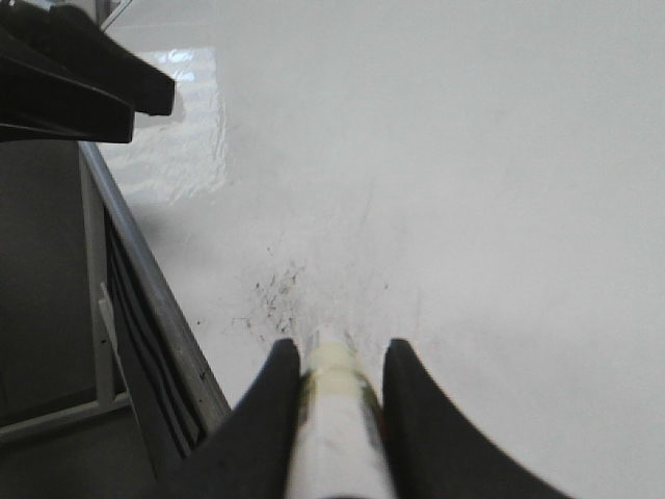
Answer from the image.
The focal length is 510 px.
Operator: I want the one farther from the camera, the spot at 83,241 or the spot at 380,476.
A) the spot at 380,476 B) the spot at 83,241
Robot: B
Operator: Please report the distance between the lens and the spot at 30,120.
A) 16 inches B) 9 inches
Robot: B
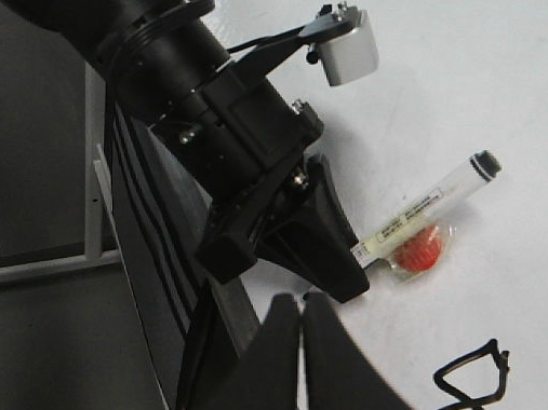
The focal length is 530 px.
Operator: I want the one farther from the camera, the spot at 267,380 or the spot at 465,343.
A) the spot at 267,380 B) the spot at 465,343
Robot: B
Operator: Please report the distance between the lens and the spot at 156,320.
A) 28 inches B) 57 inches
Robot: A
